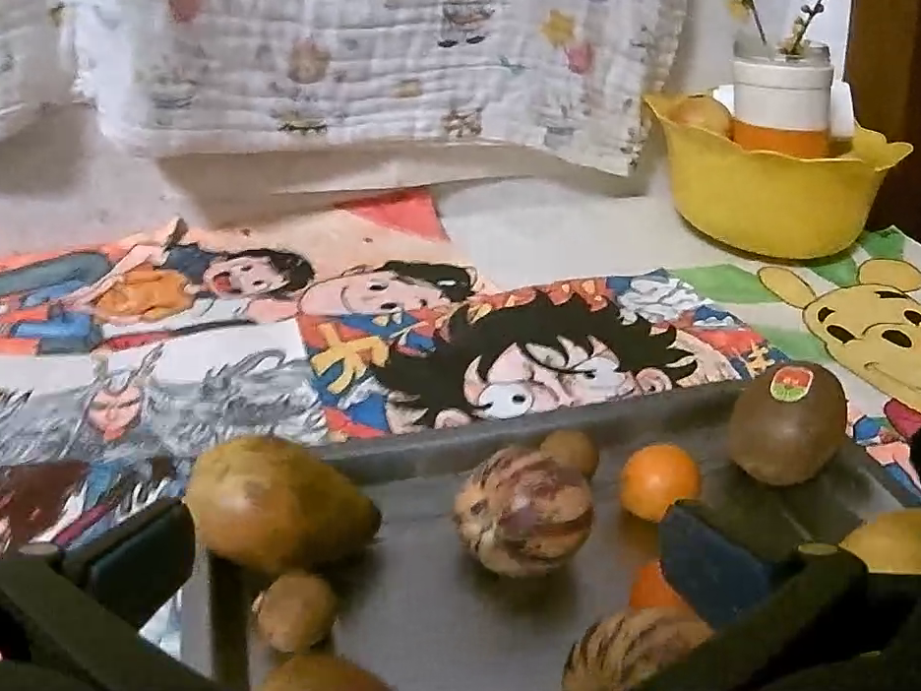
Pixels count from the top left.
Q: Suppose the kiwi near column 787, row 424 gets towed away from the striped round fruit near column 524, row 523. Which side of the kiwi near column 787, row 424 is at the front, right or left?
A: right
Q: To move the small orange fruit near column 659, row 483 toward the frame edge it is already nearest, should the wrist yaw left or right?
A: left
